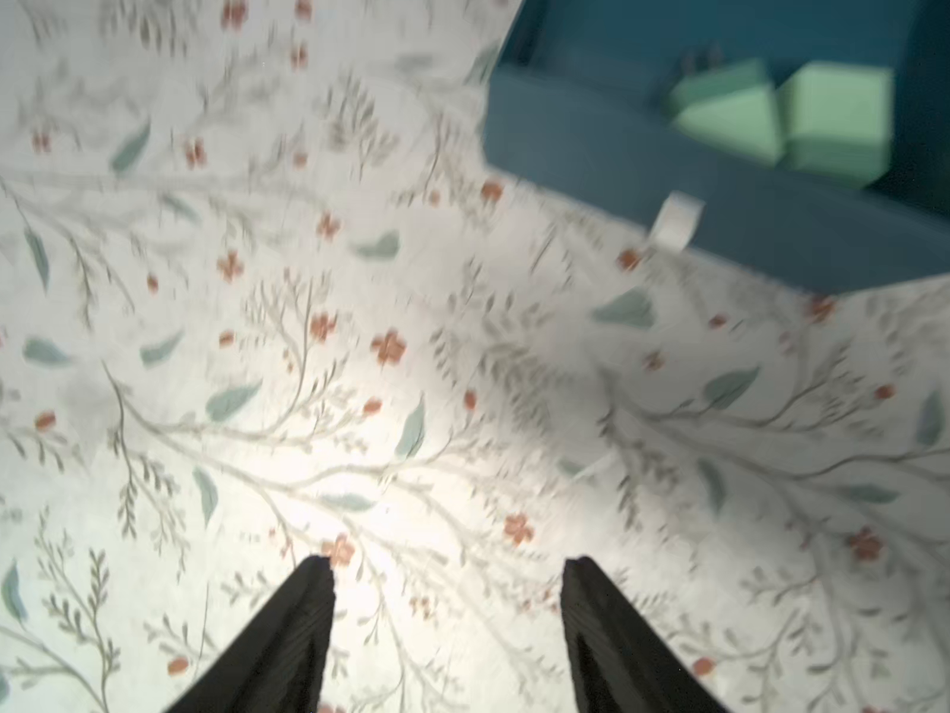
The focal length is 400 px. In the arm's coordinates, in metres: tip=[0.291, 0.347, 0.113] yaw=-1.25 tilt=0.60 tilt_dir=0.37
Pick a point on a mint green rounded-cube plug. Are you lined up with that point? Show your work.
Mint green rounded-cube plug: pixel (836, 100)
Spot straight below the gripper: (466, 493)
Offset right in the picture: about 0.166 m
Offset up in the picture: about 0.168 m
Picture right, in the arm's axes = (cos(yaw), sin(yaw)) = (cos(-1.25), sin(-1.25)) = (0.315, -0.949)
Picture up, in the arm's axes = (-sin(yaw), cos(yaw)) = (0.949, 0.315)
Move = offset right * picture right + offset up * picture up = 0.166 * (0.315, -0.949) + 0.168 * (0.949, 0.315) = (0.212, -0.105) m
Target = tip + move = (0.291, 0.347) + (0.212, -0.105) = (0.503, 0.242) m
Distance to move = sqrt(0.212^2 + (-0.105)^2) = 0.237 m
Lined up (within 0.02 m)? 0.237 >= 0.02, so no
